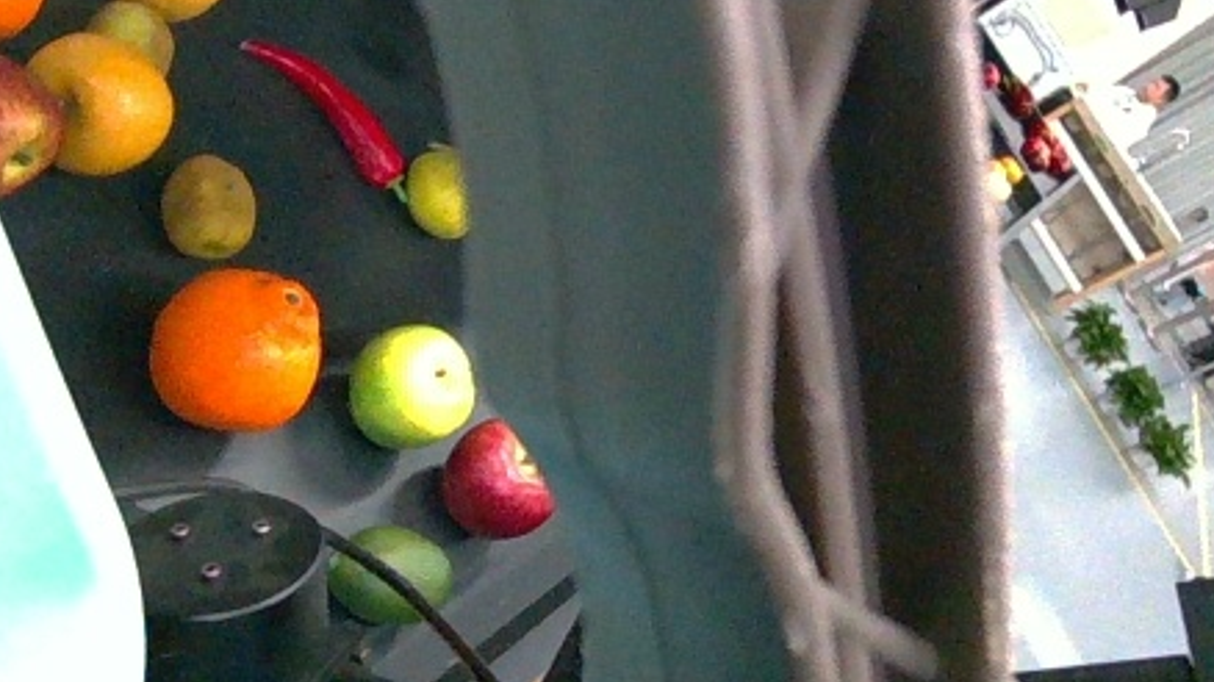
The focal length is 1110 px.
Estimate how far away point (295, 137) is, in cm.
80.6
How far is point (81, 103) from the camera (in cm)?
59.9
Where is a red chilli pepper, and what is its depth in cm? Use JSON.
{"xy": [331, 112], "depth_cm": 83.7}
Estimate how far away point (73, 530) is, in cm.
20.7
